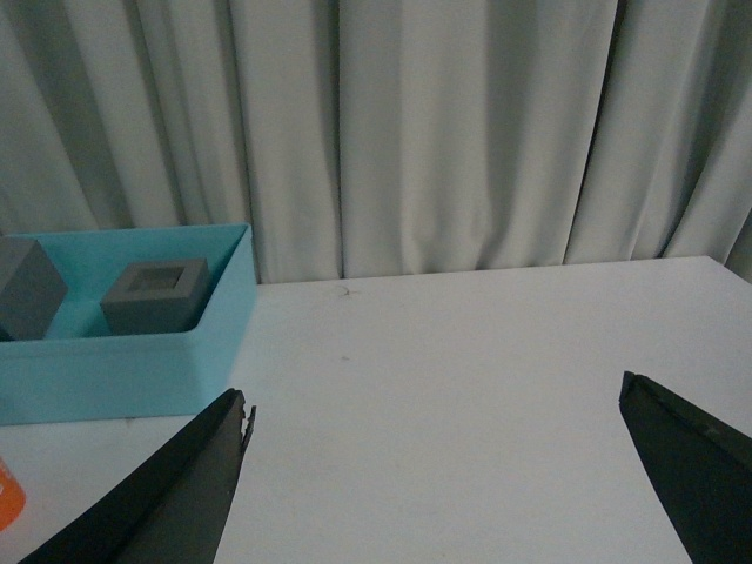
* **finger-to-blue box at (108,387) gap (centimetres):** 41.9
